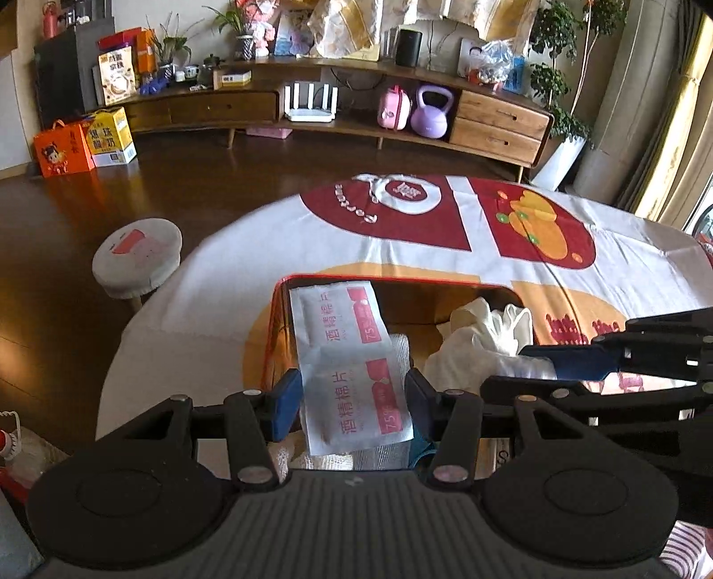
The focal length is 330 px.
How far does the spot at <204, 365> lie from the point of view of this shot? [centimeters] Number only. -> 24.3
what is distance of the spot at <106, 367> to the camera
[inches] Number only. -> 29.8
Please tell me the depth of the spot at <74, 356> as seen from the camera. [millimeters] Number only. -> 751
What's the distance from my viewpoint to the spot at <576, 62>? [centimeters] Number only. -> 115.4
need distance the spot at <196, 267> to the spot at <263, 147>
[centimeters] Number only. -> 154.4
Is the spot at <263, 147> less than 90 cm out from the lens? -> nope
